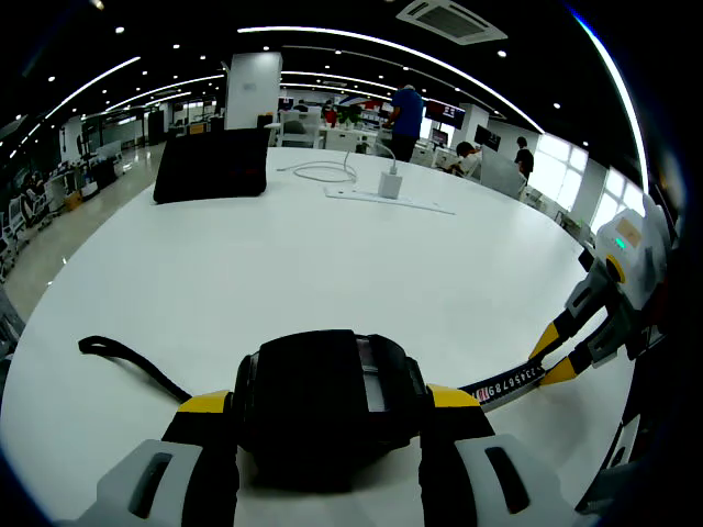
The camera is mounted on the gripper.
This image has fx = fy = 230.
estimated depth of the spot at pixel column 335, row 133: 276.7 centimeters
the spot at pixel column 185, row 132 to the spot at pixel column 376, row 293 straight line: 643.8 centimeters
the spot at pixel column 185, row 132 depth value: 394.1 centimeters
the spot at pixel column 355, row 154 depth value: 89.1 centimeters
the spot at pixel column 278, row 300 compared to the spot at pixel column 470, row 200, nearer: The spot at pixel column 278, row 300
